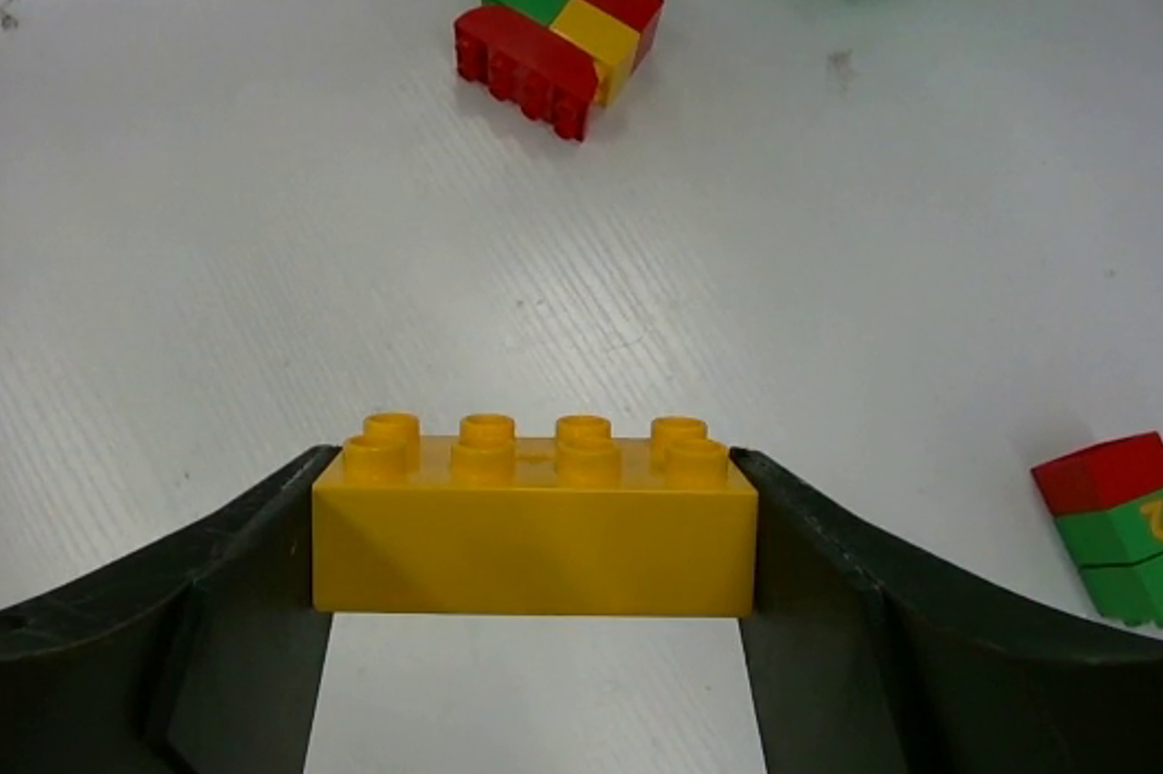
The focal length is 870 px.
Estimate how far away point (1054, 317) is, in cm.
34.7
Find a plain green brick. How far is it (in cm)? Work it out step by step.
Position in the image: (1153, 524)
Edge pixels: (1124, 503), (1140, 561)
Apparent span = sqrt((1140 - 1124)**2 + (561 - 503)**2) = 60 px
Real span ~ 2.0 cm
Depth = focal length * real span / apparent span = 870 * 2.0 / 60 = 29.0 cm
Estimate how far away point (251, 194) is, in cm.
34.7
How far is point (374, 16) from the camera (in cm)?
37.1
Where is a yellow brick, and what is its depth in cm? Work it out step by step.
Position in the image: (489, 520)
Edge pixels: (312, 511), (754, 519)
Apparent span = sqrt((754 - 312)**2 + (519 - 511)**2) = 442 px
Real span ~ 6.3 cm
Depth = focal length * real span / apparent span = 870 * 6.3 / 442 = 12.4 cm
